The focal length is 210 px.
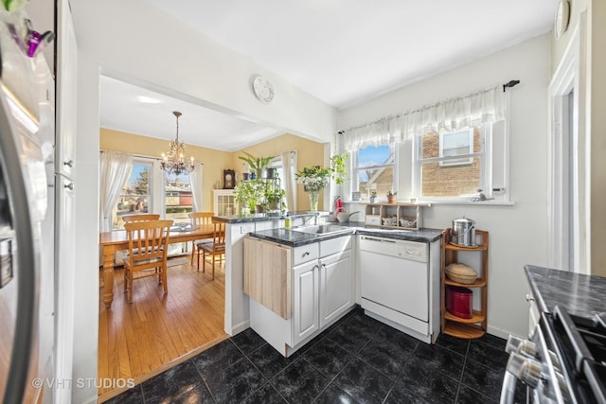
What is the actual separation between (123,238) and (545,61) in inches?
171

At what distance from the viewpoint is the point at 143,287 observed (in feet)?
9.18

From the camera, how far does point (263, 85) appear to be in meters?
2.01

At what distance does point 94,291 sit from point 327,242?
1.60m

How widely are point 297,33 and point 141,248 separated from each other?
281 cm

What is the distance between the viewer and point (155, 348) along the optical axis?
5.38ft

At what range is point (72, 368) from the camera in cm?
115

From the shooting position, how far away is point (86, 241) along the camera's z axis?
1.20 meters

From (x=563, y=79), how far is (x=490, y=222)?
111 centimetres

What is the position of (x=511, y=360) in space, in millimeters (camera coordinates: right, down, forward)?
(558, 423, 549)

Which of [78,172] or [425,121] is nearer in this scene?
[78,172]

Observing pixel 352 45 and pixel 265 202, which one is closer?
pixel 352 45

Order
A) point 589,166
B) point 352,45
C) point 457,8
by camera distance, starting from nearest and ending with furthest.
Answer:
point 589,166 → point 457,8 → point 352,45

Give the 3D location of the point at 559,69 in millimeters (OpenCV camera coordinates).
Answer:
(1676, -867, 1344)

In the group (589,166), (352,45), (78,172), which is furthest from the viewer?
(352,45)

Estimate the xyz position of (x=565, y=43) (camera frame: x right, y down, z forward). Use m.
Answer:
(1.61, -0.97, 1.26)

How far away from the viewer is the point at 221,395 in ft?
4.16

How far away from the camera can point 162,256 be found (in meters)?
2.59

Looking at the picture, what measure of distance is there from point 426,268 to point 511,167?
3.73 feet

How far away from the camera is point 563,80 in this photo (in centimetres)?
135

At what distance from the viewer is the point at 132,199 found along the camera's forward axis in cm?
395

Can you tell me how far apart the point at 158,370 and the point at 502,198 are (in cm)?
303

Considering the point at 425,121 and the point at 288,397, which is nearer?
the point at 288,397
